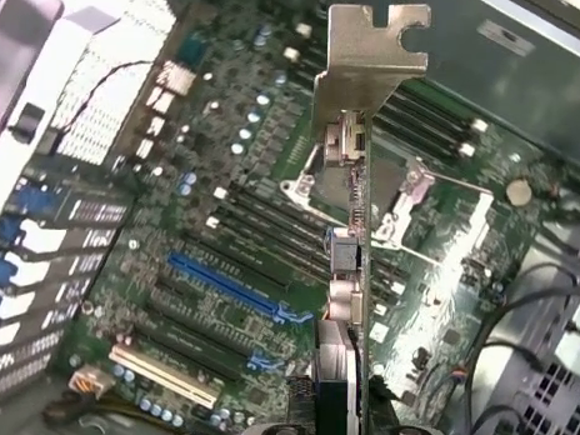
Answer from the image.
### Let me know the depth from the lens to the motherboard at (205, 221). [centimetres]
37.7 centimetres

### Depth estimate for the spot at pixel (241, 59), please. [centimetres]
38.1 centimetres

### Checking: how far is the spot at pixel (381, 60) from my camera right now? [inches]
4.5 inches

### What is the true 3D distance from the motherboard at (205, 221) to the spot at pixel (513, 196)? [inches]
9.3 inches

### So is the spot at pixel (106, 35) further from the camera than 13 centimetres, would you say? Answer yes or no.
yes

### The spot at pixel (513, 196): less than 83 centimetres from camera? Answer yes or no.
yes

